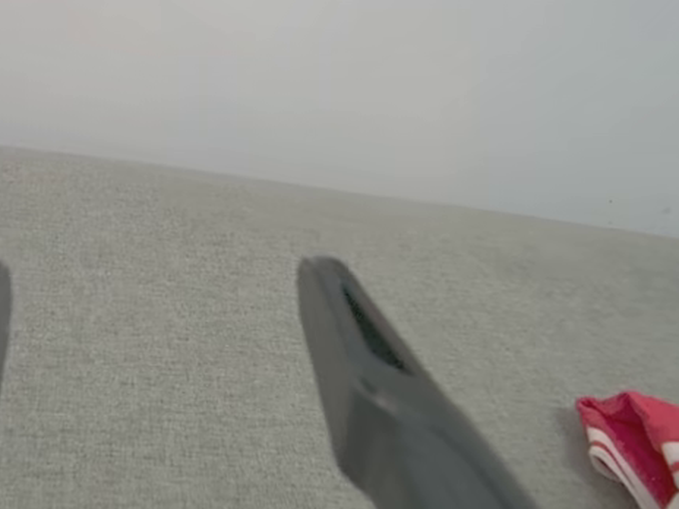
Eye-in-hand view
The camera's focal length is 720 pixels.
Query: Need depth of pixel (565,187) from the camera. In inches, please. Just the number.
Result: 30.3
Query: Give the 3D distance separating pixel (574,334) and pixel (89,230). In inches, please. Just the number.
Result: 8.8
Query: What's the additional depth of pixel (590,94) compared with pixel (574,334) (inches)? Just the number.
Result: 14.1
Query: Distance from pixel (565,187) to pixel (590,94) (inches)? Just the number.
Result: 3.9
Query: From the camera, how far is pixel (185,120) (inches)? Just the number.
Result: 23.1
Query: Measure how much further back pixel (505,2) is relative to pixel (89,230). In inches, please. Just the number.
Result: 11.6
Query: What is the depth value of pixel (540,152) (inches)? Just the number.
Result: 28.9
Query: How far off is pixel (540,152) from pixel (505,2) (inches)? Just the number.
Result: 6.4
